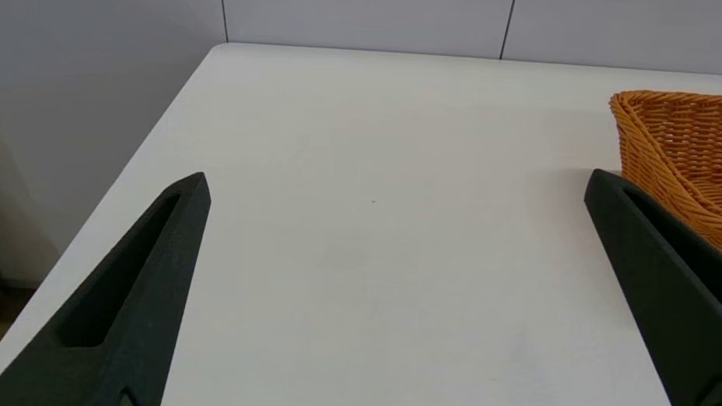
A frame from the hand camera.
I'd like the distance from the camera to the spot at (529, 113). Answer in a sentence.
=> The picture puts the spot at (529, 113) at a depth of 585mm.
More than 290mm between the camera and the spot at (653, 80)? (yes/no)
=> yes
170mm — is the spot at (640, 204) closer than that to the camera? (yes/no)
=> yes
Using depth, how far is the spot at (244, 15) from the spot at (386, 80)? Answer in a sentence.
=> The distance of the spot at (244, 15) from the spot at (386, 80) is about 209mm.
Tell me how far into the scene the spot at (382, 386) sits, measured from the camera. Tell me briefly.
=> The depth of the spot at (382, 386) is 307mm.
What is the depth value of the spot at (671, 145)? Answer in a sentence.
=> Seen from the camera, the spot at (671, 145) lies at a depth of 470mm.
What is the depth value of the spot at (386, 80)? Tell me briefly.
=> The spot at (386, 80) sits 623mm from the camera.
